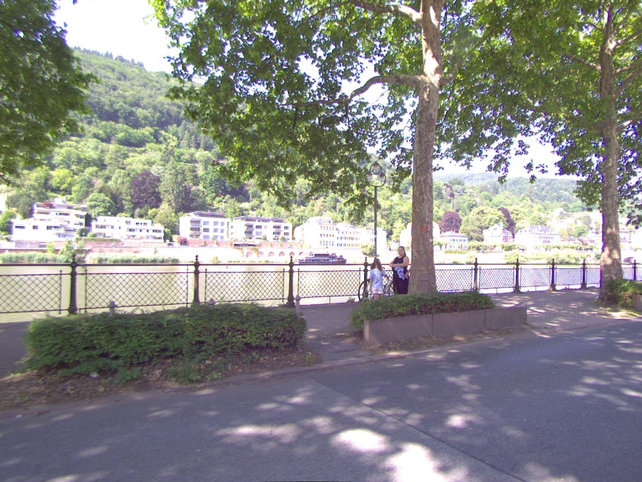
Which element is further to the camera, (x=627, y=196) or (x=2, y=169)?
(x=627, y=196)

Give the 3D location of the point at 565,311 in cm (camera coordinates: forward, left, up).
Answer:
(1095, -664, -183)

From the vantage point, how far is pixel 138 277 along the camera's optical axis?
853 centimetres

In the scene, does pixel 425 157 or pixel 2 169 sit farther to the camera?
pixel 2 169

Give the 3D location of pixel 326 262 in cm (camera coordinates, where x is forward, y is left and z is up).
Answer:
(1111, -15, -58)

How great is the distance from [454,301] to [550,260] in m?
11.5

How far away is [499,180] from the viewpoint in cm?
1888

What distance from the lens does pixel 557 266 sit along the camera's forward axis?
17527 mm

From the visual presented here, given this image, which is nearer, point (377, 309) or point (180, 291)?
point (377, 309)

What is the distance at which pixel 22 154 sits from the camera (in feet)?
34.3

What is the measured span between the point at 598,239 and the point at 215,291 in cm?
1236

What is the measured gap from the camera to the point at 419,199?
8.56 m

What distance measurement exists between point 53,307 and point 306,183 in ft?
27.9

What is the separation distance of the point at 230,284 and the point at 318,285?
251 cm

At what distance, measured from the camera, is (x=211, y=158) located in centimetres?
1134

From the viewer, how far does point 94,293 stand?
810cm

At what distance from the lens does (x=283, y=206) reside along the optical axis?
15.9m

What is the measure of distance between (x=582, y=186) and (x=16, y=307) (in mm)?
27187

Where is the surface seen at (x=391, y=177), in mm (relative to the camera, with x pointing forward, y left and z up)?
(13667, -2418, 2091)

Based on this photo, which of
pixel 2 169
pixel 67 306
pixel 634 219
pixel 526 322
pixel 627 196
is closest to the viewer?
pixel 67 306

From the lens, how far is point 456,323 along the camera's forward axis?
7.84m

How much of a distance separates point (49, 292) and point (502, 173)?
18074 mm

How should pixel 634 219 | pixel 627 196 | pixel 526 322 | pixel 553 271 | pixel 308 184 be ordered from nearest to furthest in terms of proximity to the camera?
pixel 526 322 → pixel 308 184 → pixel 553 271 → pixel 627 196 → pixel 634 219
